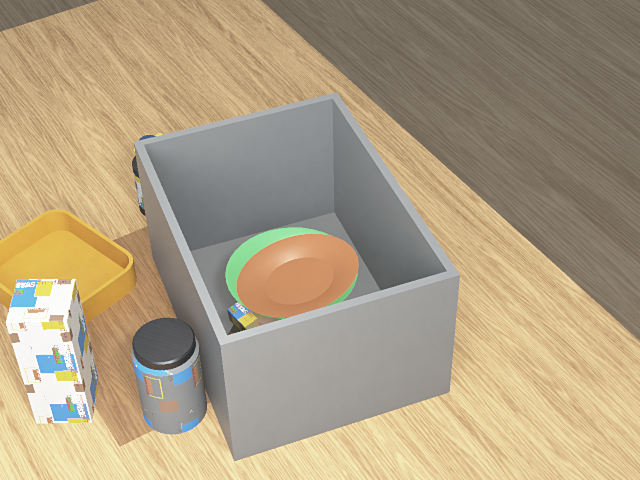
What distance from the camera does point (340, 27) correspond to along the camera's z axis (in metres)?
3.81

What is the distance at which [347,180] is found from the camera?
1678mm

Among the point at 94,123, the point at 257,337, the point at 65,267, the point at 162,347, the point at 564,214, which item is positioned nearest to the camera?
the point at 257,337

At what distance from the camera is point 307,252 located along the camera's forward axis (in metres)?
1.58

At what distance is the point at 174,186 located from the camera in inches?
64.59

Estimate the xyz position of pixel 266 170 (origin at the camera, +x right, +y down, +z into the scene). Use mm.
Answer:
(-78, -102, 1684)

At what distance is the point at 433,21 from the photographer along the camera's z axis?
3820 mm

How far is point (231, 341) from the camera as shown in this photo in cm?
130.8

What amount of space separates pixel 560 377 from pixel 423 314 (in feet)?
0.85

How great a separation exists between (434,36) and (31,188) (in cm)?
215.8

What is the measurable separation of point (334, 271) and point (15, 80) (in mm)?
841

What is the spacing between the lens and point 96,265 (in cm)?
171.4

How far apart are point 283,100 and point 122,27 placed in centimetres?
39.5

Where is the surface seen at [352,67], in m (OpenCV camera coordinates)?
(0.103, -0.544, 3.636)

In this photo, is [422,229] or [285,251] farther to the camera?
[285,251]

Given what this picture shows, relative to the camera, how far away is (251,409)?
1.40 metres

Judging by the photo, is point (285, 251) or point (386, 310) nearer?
point (386, 310)
